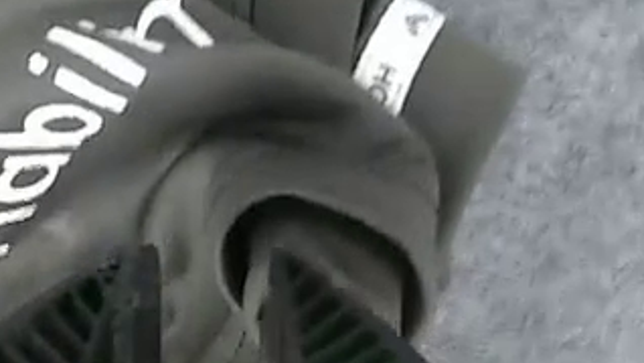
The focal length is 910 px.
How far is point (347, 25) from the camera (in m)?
0.18
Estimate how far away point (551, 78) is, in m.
0.19
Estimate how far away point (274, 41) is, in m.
0.17
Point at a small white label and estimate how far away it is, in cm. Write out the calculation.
Pixel: (399, 45)
Edge pixels: (369, 38), (422, 63)
Span in pixels = √((422 − 369)² + (63 − 38)²) = 59 px
True span ≈ 1.2 cm
Depth = focal length × true span / span in pixels = 910 × 1.2 / 59 = 18.5 cm
